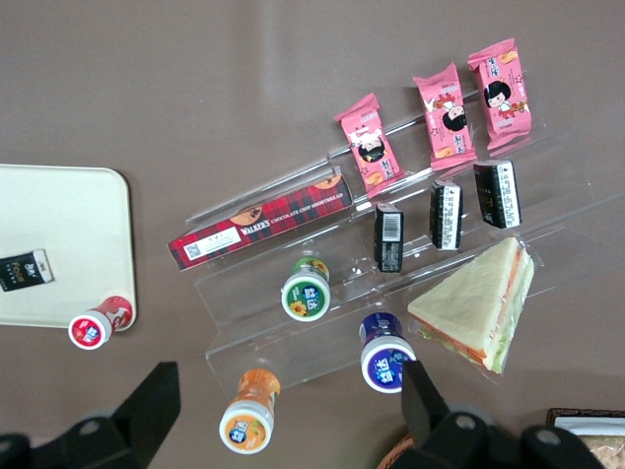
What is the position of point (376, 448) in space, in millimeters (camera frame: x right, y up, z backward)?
(110, -373, -653)

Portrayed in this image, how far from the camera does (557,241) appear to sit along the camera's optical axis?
1.842 feet

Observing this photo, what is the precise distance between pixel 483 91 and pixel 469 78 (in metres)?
0.066

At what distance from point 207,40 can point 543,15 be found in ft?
1.517

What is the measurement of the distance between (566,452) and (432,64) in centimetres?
53.7

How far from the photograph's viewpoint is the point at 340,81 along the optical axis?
0.536 metres

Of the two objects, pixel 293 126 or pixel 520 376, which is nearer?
pixel 293 126

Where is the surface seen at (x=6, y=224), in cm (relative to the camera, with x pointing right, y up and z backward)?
(-49.1, 1.6, -61.1)

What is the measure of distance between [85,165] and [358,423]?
0.610 metres

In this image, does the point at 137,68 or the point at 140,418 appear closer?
the point at 140,418

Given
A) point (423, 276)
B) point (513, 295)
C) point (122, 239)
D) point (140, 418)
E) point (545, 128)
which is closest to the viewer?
point (140, 418)

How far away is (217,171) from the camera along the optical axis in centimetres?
57.3

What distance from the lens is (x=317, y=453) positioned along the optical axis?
662mm

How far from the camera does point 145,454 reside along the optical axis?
0.367ft

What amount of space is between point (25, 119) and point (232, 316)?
0.436 m

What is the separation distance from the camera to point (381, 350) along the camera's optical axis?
1.205 ft

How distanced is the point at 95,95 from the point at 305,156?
32.4 cm

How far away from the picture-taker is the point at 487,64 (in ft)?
1.503

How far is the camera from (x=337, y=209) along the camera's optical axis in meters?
0.464

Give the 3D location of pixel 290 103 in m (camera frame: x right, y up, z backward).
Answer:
(-0.032, 0.188, -0.547)

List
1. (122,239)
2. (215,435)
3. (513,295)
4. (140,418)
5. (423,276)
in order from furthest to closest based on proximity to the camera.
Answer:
(215,435) → (122,239) → (423,276) → (513,295) → (140,418)

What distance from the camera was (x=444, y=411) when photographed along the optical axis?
10.3 centimetres
